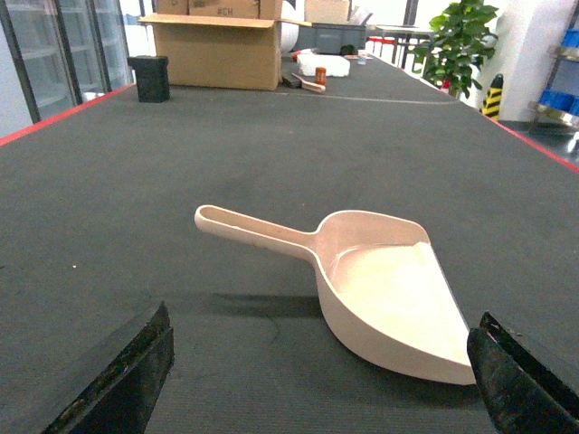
What's the z-distance of the spot at [125, 169] from the camera? 70.8 cm
distance from the tray at [389, 298] to the spot at [175, 154]? 59.6 cm
Give me the depth of the tray at [389, 298]. 39.2 cm
Next, the distance between the spot at [125, 169] and the spot at [253, 301]. 47.3 cm
Tell me how far into the scene the spot at [290, 79] sits, measured from the camera. 162.2 cm
Let me know the depth of the spot at [75, 177]. 65.7 cm
closest to cam between the spot at [175, 154] and the spot at [206, 214]? The spot at [206, 214]
